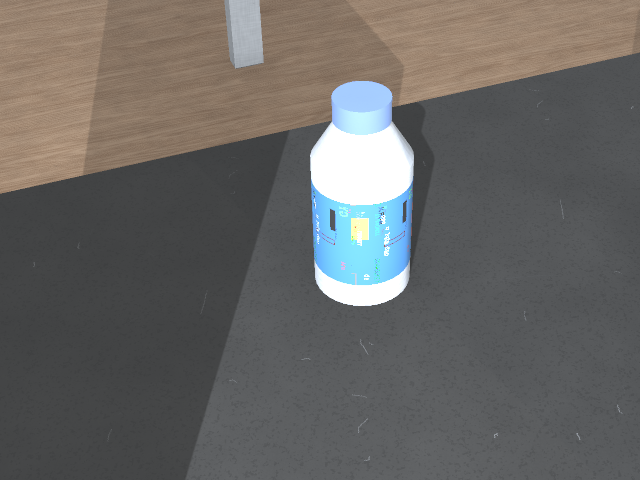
Please tell me how long the bottle is.

Maybe 123 millimeters.

Tell me the distance between the camera and the bottle.

495 millimeters, roughly.

To pick up the bottle, how wide is it across?

52 millimeters or so.

